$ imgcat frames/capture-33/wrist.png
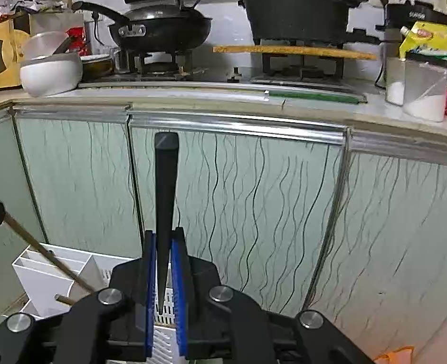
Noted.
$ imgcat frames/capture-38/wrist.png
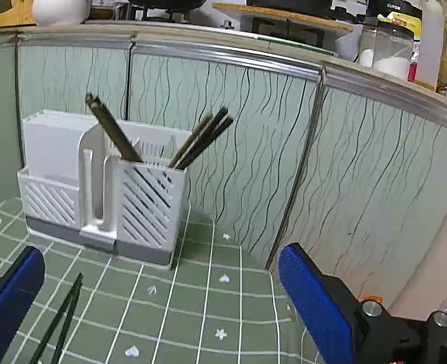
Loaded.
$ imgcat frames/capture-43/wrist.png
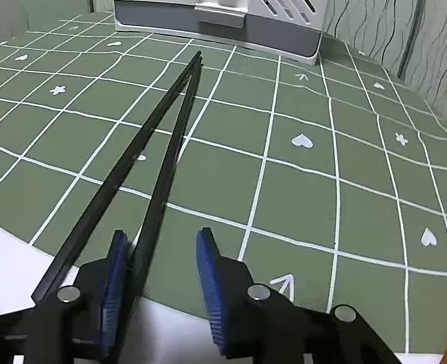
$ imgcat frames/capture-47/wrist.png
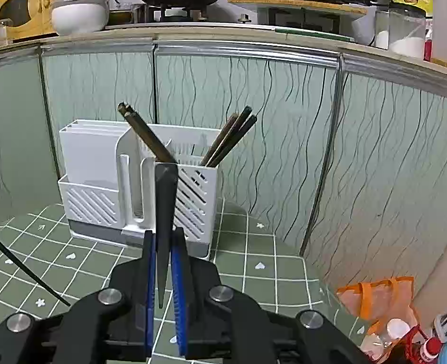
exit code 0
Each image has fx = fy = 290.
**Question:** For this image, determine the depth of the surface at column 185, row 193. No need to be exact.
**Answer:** 377 mm

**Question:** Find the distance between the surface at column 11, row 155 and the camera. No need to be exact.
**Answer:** 761 mm

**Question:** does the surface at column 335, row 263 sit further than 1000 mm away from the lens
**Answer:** No

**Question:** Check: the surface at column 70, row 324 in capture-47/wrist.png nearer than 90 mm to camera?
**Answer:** Yes

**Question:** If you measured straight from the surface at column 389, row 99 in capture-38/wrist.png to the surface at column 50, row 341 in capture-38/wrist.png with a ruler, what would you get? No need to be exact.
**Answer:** 701 mm

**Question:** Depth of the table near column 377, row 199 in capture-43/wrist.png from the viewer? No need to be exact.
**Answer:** 168 mm

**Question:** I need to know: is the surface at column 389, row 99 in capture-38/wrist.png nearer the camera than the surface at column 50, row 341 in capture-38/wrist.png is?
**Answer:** No

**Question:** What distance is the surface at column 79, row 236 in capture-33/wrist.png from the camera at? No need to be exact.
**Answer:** 841 mm

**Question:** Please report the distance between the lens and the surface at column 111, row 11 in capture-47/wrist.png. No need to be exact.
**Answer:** 835 mm

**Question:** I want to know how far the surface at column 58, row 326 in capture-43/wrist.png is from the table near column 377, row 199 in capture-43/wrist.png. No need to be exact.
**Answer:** 178 mm

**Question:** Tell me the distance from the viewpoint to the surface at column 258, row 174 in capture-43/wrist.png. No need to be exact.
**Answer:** 167 mm

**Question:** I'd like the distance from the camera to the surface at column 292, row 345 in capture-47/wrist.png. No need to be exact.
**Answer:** 70 mm

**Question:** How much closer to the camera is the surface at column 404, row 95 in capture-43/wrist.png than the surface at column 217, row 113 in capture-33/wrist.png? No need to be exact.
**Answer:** 250 mm

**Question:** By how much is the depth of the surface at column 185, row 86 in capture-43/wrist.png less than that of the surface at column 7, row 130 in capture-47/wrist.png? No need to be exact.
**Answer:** 504 mm

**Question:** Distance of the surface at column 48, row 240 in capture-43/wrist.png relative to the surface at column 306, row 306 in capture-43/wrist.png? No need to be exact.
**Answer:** 124 mm

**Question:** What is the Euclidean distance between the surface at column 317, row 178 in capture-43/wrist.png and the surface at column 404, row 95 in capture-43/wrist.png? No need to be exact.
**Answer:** 218 mm

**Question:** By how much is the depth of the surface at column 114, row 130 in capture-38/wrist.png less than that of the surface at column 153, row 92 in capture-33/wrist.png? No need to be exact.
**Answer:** 302 mm

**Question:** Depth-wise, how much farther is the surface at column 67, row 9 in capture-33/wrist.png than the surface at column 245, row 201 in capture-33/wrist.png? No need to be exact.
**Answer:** 346 mm

